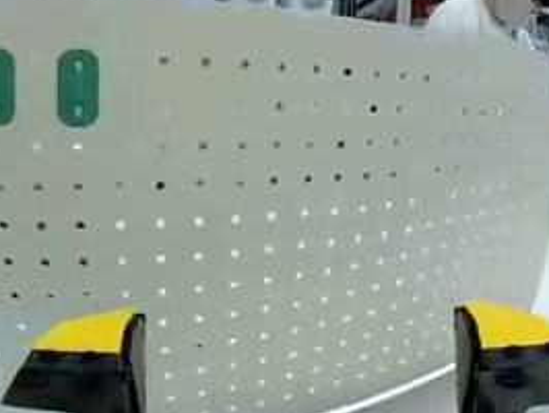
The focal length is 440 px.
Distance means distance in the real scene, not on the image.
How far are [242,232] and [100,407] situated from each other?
0.740 feet

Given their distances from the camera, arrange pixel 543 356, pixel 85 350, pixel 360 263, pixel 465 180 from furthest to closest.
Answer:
pixel 465 180 → pixel 360 263 → pixel 85 350 → pixel 543 356

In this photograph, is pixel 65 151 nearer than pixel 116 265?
Yes

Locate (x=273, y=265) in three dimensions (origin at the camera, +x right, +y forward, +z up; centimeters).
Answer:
(-0.1, 31.9, -4.3)

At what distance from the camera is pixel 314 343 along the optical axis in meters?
0.36

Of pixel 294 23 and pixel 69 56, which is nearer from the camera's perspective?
pixel 69 56

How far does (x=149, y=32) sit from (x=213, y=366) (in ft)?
0.82

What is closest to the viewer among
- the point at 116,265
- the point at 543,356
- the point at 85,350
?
the point at 543,356

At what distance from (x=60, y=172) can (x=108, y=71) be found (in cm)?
6.7

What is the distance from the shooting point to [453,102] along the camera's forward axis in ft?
1.12

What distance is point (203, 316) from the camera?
311 millimetres

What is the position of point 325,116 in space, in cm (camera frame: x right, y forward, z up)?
(3.5, 29.7, 6.2)

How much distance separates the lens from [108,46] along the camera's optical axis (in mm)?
227

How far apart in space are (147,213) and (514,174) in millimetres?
361

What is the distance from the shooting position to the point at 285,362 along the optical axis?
35.8cm

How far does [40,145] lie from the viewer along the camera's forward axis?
231 mm

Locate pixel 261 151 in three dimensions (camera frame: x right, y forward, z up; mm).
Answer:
(-9, 287, 36)

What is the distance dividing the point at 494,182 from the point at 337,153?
0.20 metres

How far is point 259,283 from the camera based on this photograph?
12.61 inches

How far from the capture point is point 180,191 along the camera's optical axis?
27.4cm

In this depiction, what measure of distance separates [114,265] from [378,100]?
221 millimetres

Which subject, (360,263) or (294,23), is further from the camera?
(360,263)

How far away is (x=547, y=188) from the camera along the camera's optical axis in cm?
45.0
